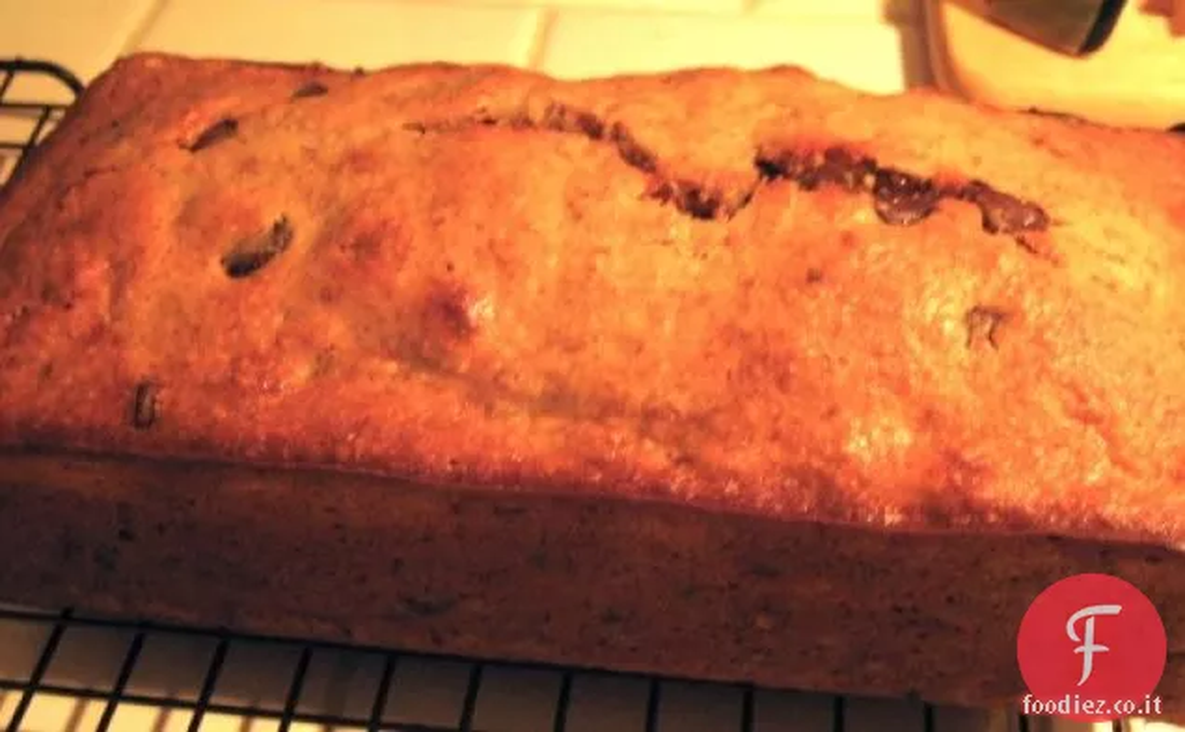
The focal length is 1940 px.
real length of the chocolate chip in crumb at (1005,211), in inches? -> I make the chocolate chip in crumb at (1005,211) about 0.6 in.
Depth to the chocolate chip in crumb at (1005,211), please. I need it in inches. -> 13.1 in from the camera.
